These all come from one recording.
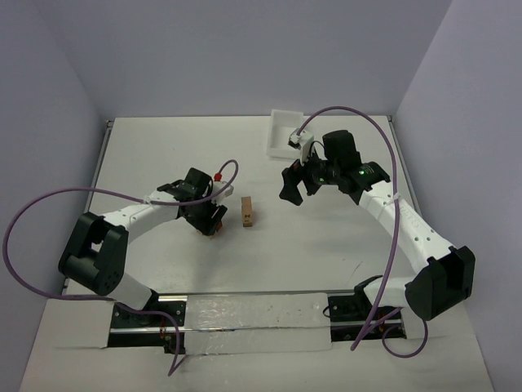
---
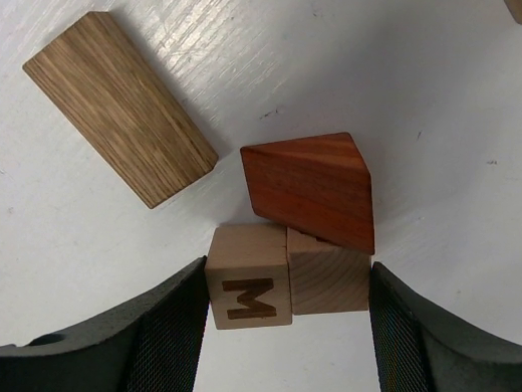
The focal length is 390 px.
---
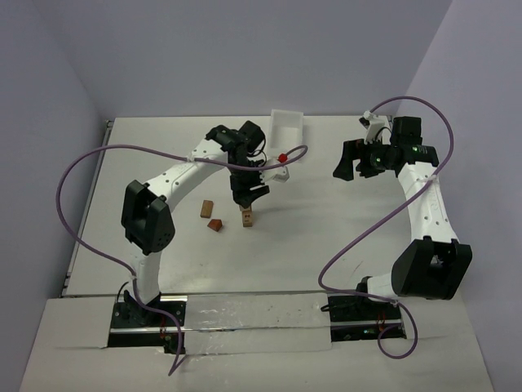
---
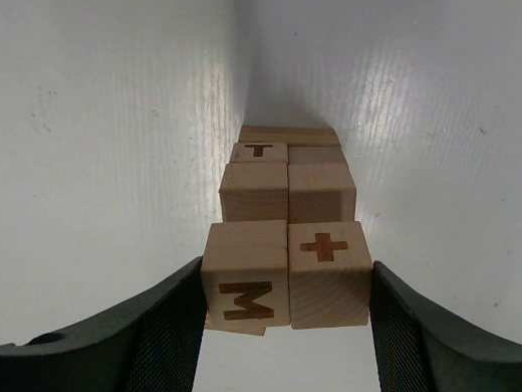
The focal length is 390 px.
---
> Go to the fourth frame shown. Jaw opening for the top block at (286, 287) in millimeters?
29
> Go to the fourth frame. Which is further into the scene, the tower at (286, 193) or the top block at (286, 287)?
tower
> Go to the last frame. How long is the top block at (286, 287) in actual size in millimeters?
41
